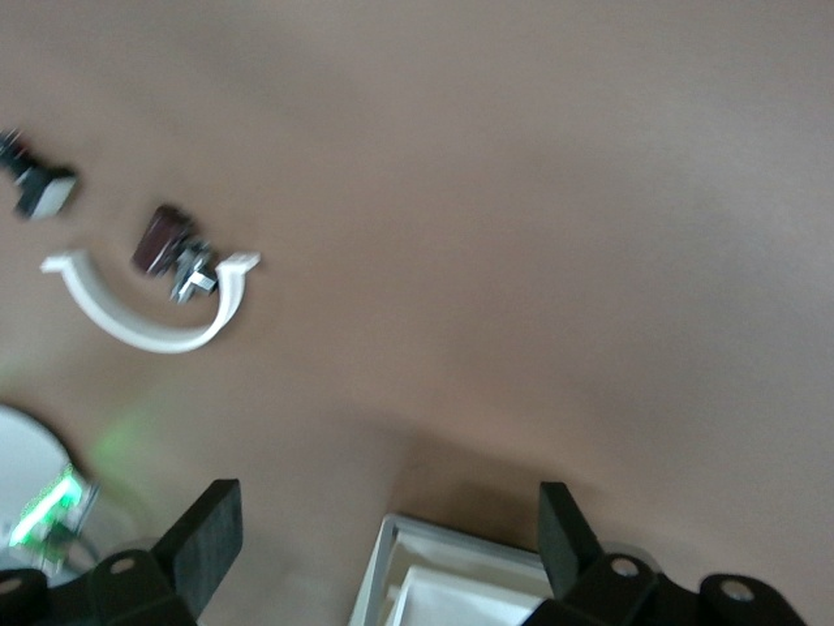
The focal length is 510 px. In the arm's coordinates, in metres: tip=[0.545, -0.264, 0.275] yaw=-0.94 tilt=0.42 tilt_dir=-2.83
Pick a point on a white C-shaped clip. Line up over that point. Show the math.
White C-shaped clip: pixel (91, 294)
Where the gripper would land: (453, 238)
Gap right in the picture ≈ -0.334 m
Gap up in the picture ≈ -0.058 m
Picture right, in the arm's axes = (cos(yaw), sin(yaw)) = (cos(-0.94), sin(-0.94)) = (0.590, -0.808)
Picture up, in the arm's axes = (-sin(yaw), cos(yaw)) = (0.808, 0.590)
Move = gap right × picture right + gap up × picture up = -0.334 × (0.590, -0.808) + (-0.058) × (0.808, 0.590) = (-0.244, 0.236) m
Goal = tip + move = (0.545, -0.264) + (-0.244, 0.236) = (0.301, -0.028) m
Distance to move = √((-0.244)² + 0.236²) = 0.339 m
Lined up to begin with (within 0.02 m)? 0.339 ≥ 0.02, so no
